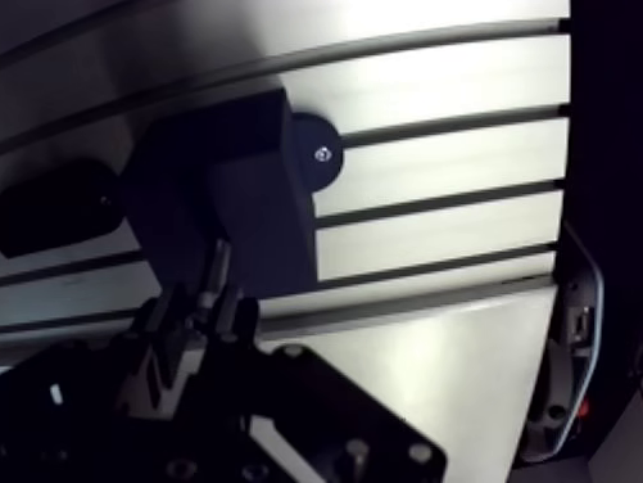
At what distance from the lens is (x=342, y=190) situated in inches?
11.06

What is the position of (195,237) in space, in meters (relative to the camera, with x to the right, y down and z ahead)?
(-0.055, -0.002, 0.211)

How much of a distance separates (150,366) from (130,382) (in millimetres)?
17

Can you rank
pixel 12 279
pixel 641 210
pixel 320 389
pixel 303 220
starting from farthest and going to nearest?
1. pixel 641 210
2. pixel 12 279
3. pixel 303 220
4. pixel 320 389

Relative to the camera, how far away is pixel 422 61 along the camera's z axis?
0.767 feet

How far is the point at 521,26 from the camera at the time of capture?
0.747ft

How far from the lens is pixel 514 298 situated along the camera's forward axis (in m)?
0.324

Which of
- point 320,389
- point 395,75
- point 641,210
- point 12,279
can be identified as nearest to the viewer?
point 320,389

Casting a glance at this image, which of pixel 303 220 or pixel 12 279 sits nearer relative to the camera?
pixel 303 220

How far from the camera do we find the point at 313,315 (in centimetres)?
34.4

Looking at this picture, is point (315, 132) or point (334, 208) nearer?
point (315, 132)

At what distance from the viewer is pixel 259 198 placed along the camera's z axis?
0.659 ft

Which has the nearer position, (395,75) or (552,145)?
(395,75)

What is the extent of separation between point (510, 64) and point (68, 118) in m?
0.247

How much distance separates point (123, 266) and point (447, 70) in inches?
9.25

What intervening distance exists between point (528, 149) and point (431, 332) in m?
0.147

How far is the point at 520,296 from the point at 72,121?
0.310 metres

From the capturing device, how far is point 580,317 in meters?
0.334

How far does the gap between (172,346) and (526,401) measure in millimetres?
366

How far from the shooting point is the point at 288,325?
342 millimetres

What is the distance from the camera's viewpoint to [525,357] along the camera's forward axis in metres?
0.364

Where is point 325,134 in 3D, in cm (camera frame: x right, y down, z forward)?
(0.2, -5.5, 25.1)

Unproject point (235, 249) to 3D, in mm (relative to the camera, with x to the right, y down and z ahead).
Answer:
(-38, 4, 216)
